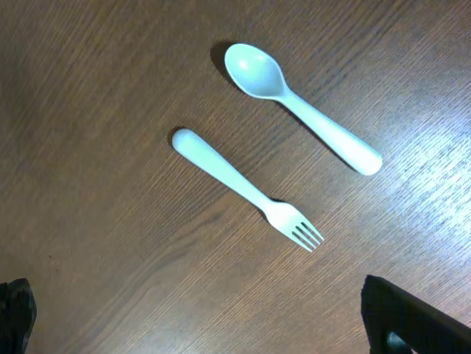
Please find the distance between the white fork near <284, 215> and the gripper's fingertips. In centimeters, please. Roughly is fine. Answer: About 21 centimeters straight-line.
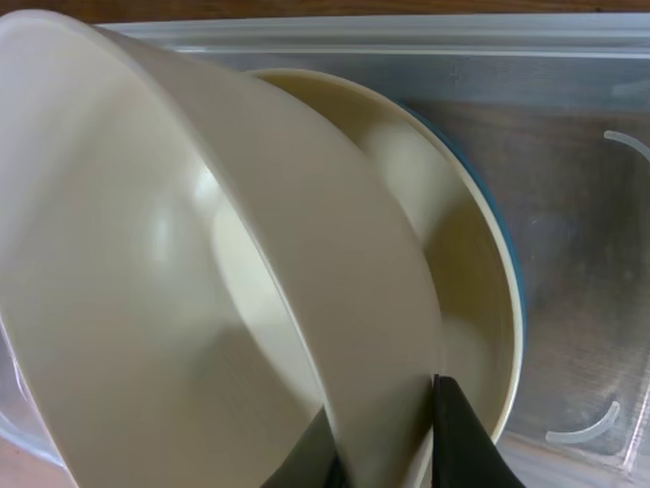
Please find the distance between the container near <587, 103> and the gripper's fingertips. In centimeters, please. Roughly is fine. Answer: About 16 centimeters straight-line.
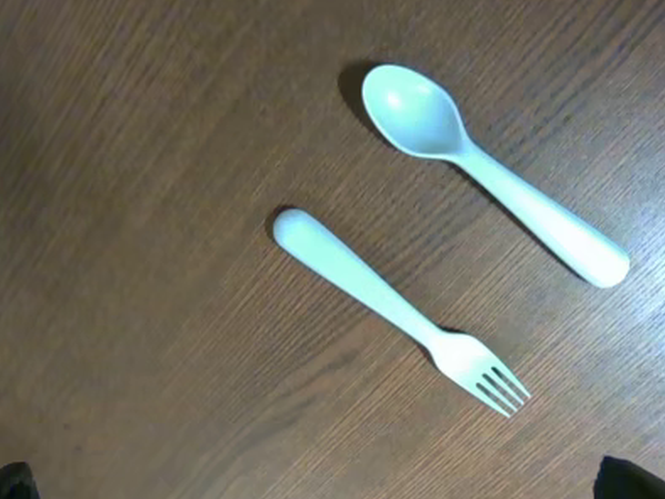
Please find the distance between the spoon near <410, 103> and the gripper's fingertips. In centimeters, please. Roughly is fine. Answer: About 21 centimeters straight-line.
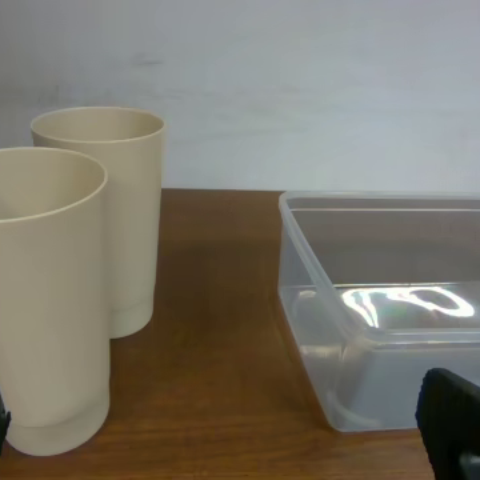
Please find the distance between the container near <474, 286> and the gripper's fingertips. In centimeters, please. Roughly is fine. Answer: About 44 centimeters straight-line.
